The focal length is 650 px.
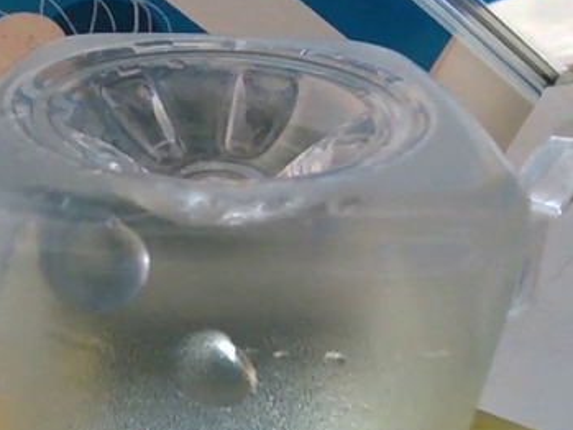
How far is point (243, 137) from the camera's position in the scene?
120mm

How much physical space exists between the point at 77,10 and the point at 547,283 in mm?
594

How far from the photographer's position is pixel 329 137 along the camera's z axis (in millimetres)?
115

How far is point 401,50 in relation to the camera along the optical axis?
34.65 inches

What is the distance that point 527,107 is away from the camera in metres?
0.95

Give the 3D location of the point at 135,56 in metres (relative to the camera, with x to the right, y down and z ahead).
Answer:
(-0.028, -0.029, 0.115)

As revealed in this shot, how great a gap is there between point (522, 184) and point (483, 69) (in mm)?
205

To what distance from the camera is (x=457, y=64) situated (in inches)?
35.91

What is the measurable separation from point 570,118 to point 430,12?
22.5cm

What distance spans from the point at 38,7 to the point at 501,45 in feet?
2.00

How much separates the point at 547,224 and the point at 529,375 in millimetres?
182

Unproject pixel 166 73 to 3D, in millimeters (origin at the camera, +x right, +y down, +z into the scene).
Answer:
(-22, -26, 116)

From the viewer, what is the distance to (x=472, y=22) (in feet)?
2.92

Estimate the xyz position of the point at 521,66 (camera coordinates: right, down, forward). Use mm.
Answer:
(319, -205, 922)

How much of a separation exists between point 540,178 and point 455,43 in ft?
0.77

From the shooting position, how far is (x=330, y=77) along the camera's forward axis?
0.12m

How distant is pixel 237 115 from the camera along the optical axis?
0.390ft

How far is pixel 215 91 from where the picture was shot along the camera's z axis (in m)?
0.12
